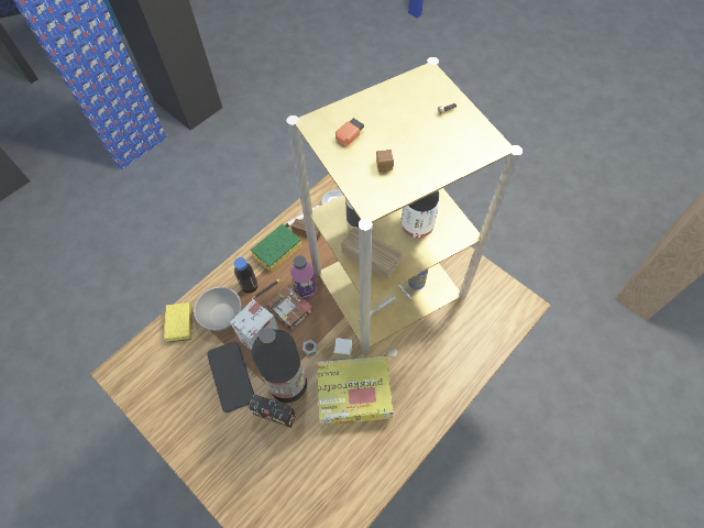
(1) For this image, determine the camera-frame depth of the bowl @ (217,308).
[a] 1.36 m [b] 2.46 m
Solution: [a] 1.36 m
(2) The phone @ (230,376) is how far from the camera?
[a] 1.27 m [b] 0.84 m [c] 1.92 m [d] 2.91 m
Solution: [a] 1.27 m
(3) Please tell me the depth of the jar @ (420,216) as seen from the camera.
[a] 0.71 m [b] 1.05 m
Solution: [b] 1.05 m
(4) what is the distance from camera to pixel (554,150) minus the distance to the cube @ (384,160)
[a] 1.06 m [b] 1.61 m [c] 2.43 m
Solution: [b] 1.61 m
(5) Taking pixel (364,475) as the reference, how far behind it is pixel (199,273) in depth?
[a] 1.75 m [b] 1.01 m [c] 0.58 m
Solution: [b] 1.01 m
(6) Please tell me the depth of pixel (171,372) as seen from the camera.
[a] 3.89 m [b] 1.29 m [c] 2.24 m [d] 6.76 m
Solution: [b] 1.29 m
